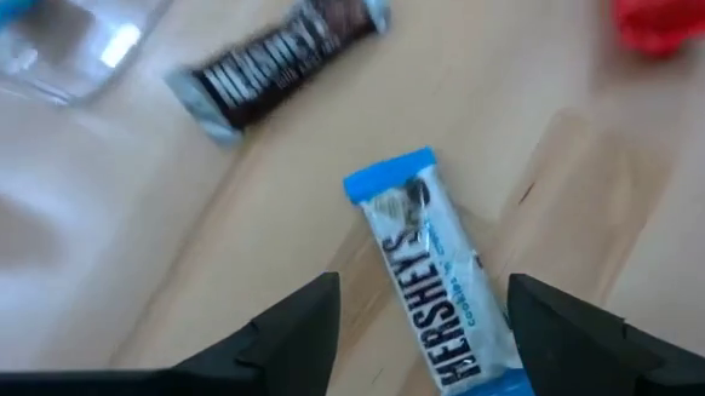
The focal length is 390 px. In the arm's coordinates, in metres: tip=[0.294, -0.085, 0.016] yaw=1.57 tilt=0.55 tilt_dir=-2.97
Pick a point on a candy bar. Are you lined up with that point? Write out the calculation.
Candy bar: pixel (446, 288)
Going straight down, the gripper lands at: (427, 290)
Offset right in the picture ≈ 0.006 m
Offset up in the picture ≈ 0.000 m
Picture right, in the arm's axes = (cos(yaw), sin(yaw)) = (cos(1.57), sin(1.57)) = (0.001, 1.000)
Picture up, in the arm's axes = (-sin(yaw), cos(yaw)) = (-1.000, 0.001)
Move = offset right · picture right + offset up · picture up = 0.006 · (0.001, 1.000) + 0.000 · (-1.000, 0.001) = (0.000, 0.006) m
New position = tip + move = (0.294, -0.085) + (0.000, 0.006) = (0.294, -0.079) m
Distance to move = √(0.000² + 0.006²) = 0.006 m
Lined up (within 0.02 m)? 0.006 < 0.02, so yes
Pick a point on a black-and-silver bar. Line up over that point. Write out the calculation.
Black-and-silver bar: pixel (280, 57)
Going straight down, the gripper lands at: (427, 290)
Offset right in the picture ≈ -0.052 m
Offset up in the picture ≈ 0.084 m
Picture right, in the arm's axes = (cos(yaw), sin(yaw)) = (cos(1.57), sin(1.57)) = (0.001, 1.000)
Picture up, in the arm's axes = (-sin(yaw), cos(yaw)) = (-1.000, 0.001)
Move = offset right · picture right + offset up · picture up = -0.052 · (0.001, 1.000) + 0.084 · (-1.000, 0.001) = (-0.084, -0.052) m
New position = tip + move = (0.294, -0.085) + (-0.084, -0.052) = (0.210, -0.137) m
Distance to move = √((-0.084)² + (-0.052)²) = 0.099 m
Lined up to begin with (within 0.02 m)? 0.099 ≥ 0.02, so no
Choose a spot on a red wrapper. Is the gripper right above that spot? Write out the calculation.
Red wrapper: pixel (670, 22)
Going straight down, the gripper lands at: (427, 290)
Offset right in the picture ≈ 0.080 m
Offset up in the picture ≈ 0.084 m
Picture right, in the arm's axes = (cos(yaw), sin(yaw)) = (cos(1.57), sin(1.57)) = (0.001, 1.000)
Picture up, in the arm's axes = (-sin(yaw), cos(yaw)) = (-1.000, 0.001)
Move = offset right · picture right + offset up · picture up = 0.080 · (0.001, 1.000) + 0.084 · (-1.000, 0.001) = (-0.084, 0.080) m
New position = tip + move = (0.294, -0.085) + (-0.084, 0.080) = (0.210, -0.005) m
Distance to move = √((-0.084)² + 0.080²) = 0.116 m
Lined up (within 0.02 m)? 0.116 ≥ 0.02, so no
